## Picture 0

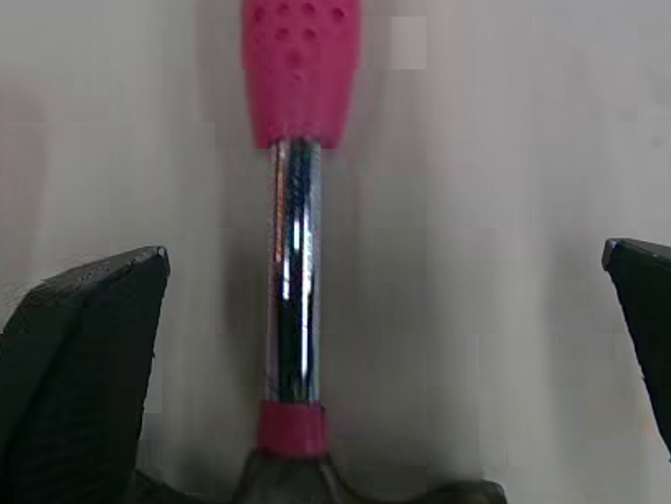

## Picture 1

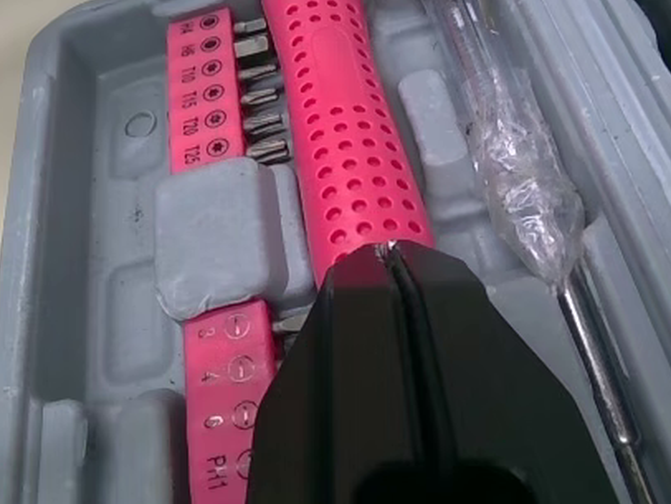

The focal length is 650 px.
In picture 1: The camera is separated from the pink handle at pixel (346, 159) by 118 mm.
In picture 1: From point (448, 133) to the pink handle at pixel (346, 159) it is 22 mm.
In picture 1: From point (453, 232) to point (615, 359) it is 34 mm.
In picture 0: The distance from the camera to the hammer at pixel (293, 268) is 102 mm.
